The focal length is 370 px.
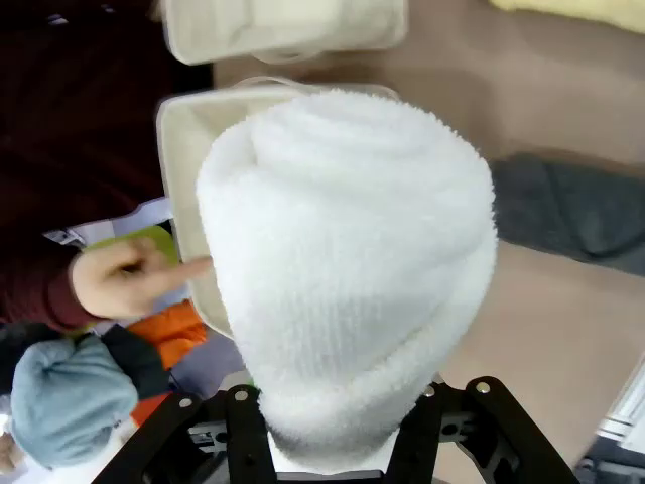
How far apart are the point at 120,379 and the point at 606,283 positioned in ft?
5.33

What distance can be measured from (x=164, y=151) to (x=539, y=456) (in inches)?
15.81

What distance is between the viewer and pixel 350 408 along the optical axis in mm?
88

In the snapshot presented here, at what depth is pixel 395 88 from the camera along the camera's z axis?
339mm

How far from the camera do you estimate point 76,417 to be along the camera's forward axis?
3.652 feet

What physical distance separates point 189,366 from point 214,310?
2.11 metres

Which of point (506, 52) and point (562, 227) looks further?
point (506, 52)

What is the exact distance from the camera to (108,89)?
46.1cm

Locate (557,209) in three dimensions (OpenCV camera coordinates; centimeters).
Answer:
(17.5, -2.8, 23.1)

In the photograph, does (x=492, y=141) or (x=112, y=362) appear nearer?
(x=492, y=141)

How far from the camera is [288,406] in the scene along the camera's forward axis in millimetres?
93

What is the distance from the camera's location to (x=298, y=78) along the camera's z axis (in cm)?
39.5

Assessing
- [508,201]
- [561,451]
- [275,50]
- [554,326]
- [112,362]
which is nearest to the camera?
[508,201]

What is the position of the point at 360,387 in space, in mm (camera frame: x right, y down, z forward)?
(10, 36, 88)

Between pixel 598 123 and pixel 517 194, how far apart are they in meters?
0.11

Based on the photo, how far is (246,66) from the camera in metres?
0.43

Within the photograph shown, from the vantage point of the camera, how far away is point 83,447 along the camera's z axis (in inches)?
44.84

